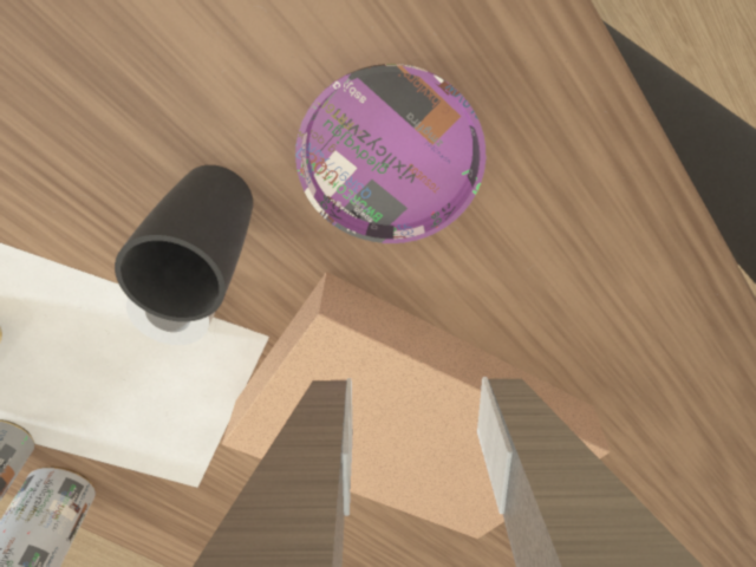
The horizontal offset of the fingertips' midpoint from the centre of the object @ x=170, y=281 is 13.6 cm.
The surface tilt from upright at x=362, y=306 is 0°.
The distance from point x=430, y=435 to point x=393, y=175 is 20.2 cm.
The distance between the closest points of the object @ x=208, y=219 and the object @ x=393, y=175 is 3.6 cm.
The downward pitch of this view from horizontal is 53°.
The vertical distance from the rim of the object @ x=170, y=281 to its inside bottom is 7.9 cm.
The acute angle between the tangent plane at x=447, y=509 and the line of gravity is 90°.
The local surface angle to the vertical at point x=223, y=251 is 1°.
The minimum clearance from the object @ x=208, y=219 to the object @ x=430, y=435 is 6.0 cm.
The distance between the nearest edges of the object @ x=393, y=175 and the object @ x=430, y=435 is 4.4 cm.
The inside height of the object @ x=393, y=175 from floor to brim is 1.2 cm.
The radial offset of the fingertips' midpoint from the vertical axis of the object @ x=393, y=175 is 3.6 cm.
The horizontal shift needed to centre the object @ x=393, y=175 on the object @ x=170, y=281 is 11.5 cm.
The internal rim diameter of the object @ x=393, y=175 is 10.1 cm.
